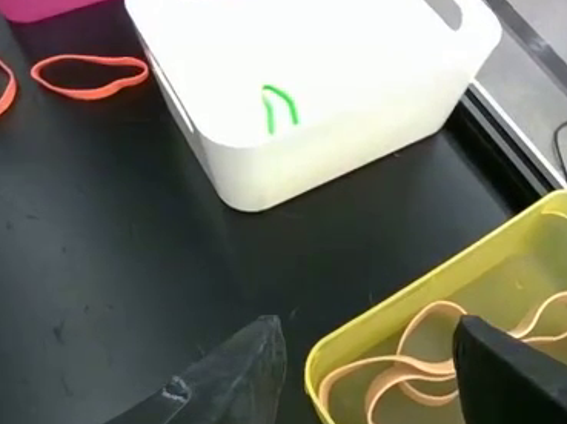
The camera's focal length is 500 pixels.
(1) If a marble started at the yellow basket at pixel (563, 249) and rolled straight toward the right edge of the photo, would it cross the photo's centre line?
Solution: No.
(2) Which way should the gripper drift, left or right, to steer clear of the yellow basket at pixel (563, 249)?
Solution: Left.
